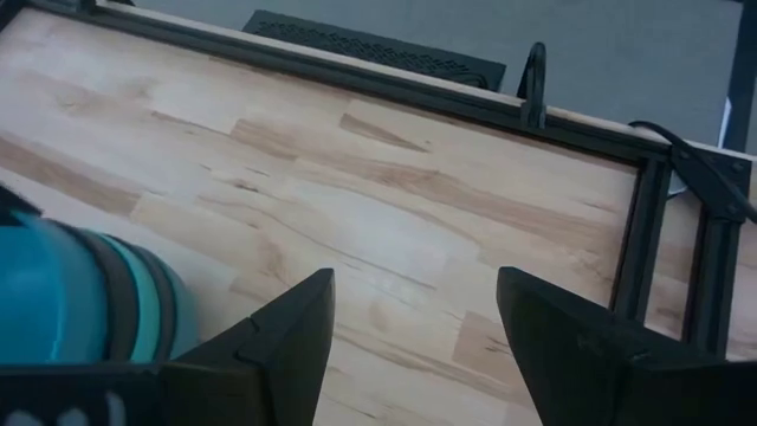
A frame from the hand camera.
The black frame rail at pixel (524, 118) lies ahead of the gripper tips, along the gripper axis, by 0.278m.
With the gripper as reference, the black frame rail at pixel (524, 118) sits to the right.
